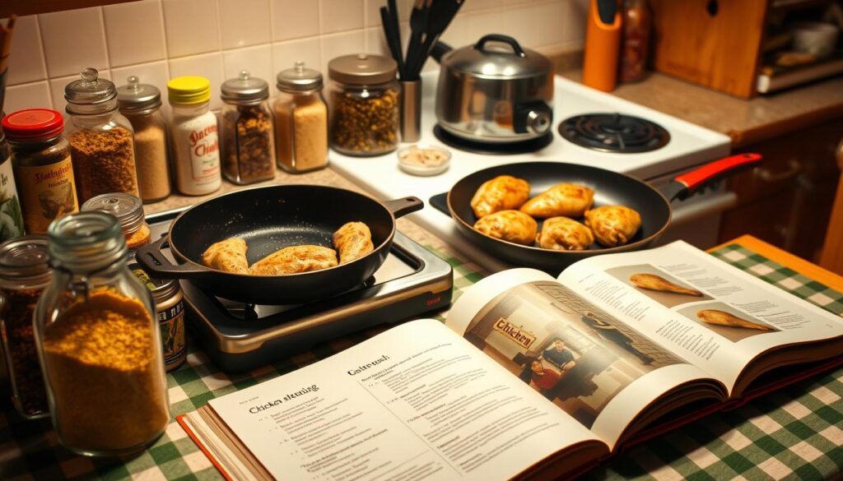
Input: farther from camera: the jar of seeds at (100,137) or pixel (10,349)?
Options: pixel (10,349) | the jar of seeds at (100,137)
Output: the jar of seeds at (100,137)
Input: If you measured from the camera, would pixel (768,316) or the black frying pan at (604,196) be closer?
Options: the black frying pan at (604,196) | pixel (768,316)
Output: pixel (768,316)
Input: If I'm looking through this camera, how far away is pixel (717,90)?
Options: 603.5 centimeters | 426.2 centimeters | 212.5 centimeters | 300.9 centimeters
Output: 212.5 centimeters
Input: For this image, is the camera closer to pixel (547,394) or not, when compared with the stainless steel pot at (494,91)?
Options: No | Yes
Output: Yes
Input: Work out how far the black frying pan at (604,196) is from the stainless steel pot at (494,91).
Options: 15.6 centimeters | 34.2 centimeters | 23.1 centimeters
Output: 23.1 centimeters
